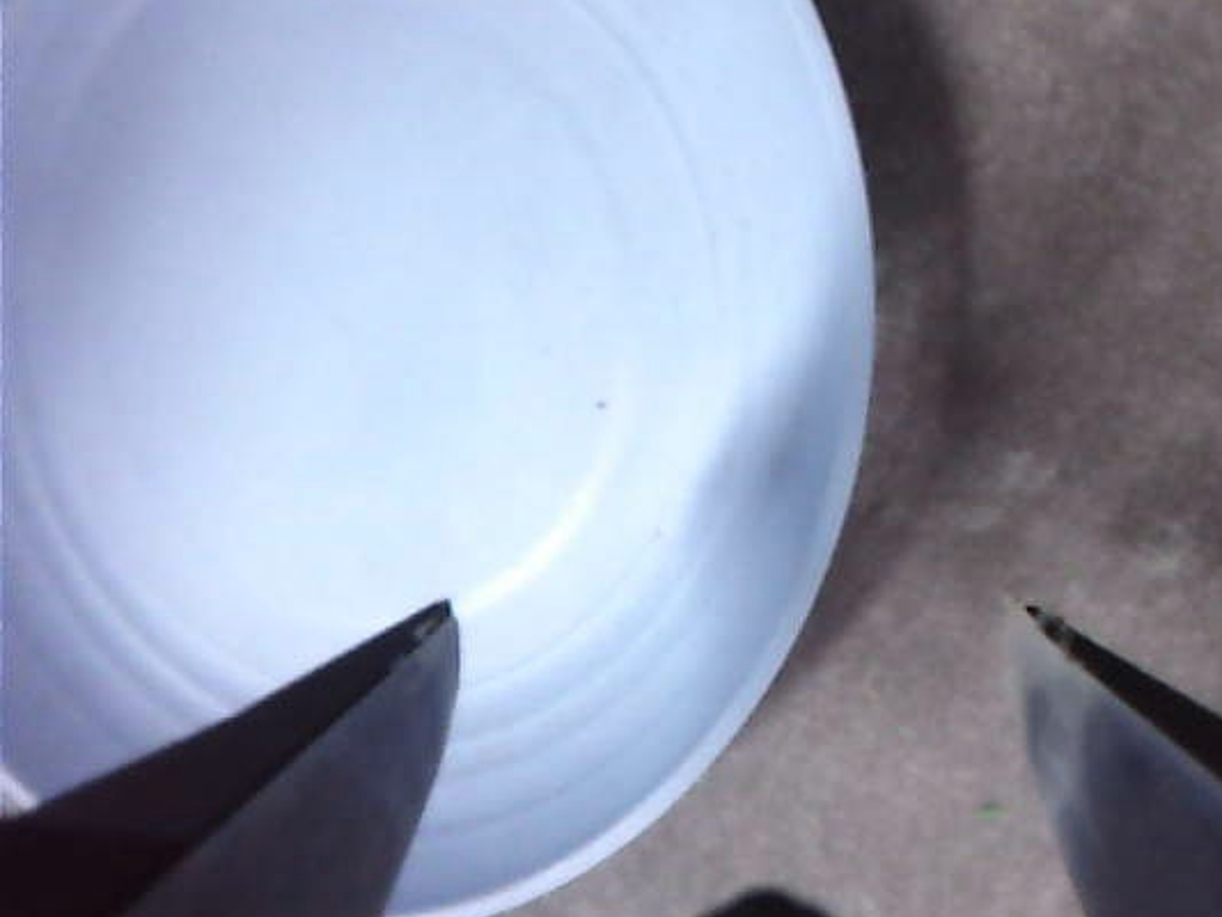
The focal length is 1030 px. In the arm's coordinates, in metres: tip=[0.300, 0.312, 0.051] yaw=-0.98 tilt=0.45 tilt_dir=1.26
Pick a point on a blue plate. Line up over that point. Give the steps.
Blue plate: pixel (345, 340)
Spot straight below the gripper: (767, 617)
Offset right in the image ~ -0.083 m
Offset up in the image ~ 0.039 m
Image right, in the arm's axes = (cos(yaw), sin(yaw)) = (cos(-0.98), sin(-0.98)) = (0.557, -0.830)
Image up, in the arm's axes = (-sin(yaw), cos(yaw)) = (0.830, 0.557)
Move = offset right * image right + offset up * image up = -0.083 * (0.557, -0.830) + 0.039 * (0.830, 0.557) = (-0.014, 0.091) m
Target = tip + move = (0.300, 0.312) + (-0.014, 0.091) = (0.286, 0.403) m
Length of the move = sqrt((-0.014)**2 + 0.091**2) = 0.092 m
Lined up already (within 0.02 m)? 0.092 >= 0.02, so no
